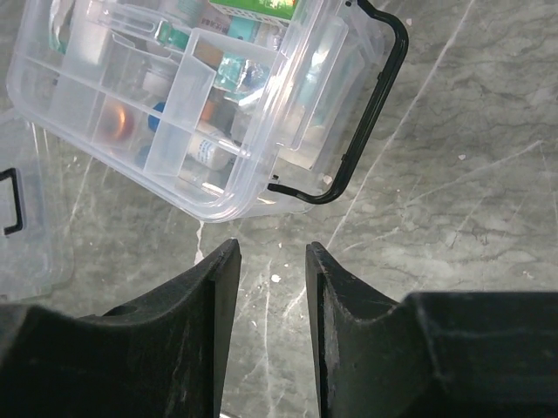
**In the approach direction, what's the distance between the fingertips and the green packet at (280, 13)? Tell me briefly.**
Looks like 8.7 centimetres.

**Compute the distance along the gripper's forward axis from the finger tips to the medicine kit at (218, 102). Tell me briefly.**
Approximately 6.9 centimetres.

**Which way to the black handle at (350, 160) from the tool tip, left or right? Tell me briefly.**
Going by the photo, right.

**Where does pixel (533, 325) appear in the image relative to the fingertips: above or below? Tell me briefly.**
In the image, pixel (533, 325) is below the fingertips.

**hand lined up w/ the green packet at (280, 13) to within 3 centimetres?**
No.

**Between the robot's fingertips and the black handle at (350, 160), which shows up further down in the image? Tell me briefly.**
In the image, the robot's fingertips appear further down.

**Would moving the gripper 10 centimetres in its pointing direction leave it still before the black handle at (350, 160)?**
No.

